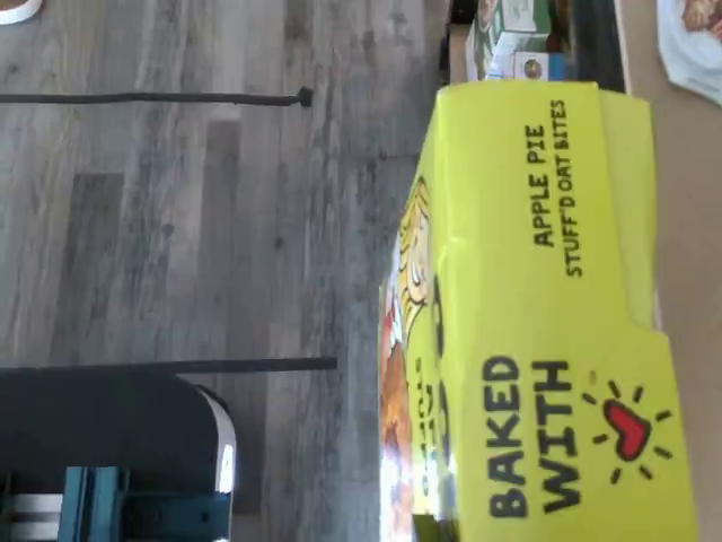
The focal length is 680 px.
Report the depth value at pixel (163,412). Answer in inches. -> It's about 26.0 in away.
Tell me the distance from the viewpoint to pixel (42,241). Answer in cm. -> Pixel (42,241) sits about 107.6 cm away.
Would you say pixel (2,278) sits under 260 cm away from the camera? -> yes
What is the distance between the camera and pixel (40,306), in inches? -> Pixel (40,306) sits about 40.9 in away.
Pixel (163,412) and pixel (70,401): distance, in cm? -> Close to 9.0 cm.
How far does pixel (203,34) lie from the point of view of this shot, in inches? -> Pixel (203,34) sits about 47.6 in away.
